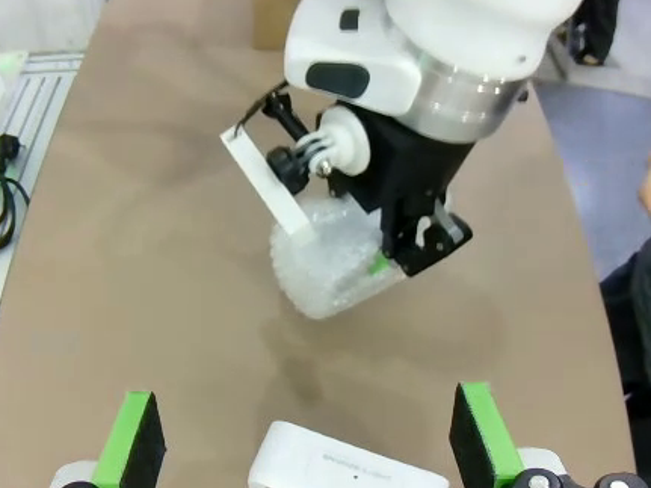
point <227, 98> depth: 62.5 centimetres.
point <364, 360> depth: 46.7 centimetres.
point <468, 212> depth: 56.3 centimetres.
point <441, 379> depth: 46.2 centimetres.
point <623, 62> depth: 231.9 centimetres.
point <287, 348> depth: 46.8 centimetres.
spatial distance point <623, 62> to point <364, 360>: 253.3 centimetres.
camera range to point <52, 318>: 46.1 centimetres.
